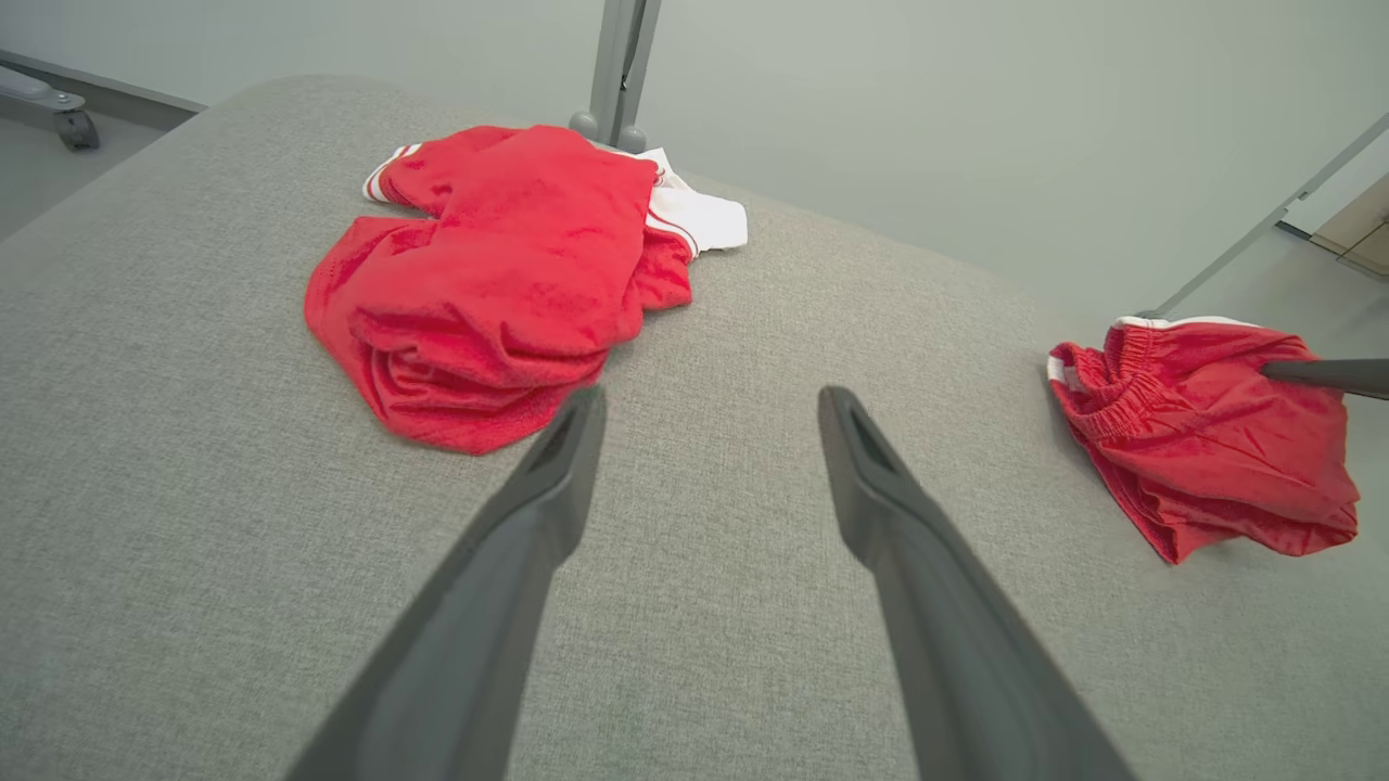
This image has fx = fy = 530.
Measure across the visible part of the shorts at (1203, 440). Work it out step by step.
True size ≈ 14.4 cm
Endpoints: (1196, 318), (1210, 543)
Size in the image = √((1210 − 1196)² + (543 − 318)²) = 225 px
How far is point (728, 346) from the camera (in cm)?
30.9
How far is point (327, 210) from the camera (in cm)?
30.1
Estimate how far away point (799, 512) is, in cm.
25.7
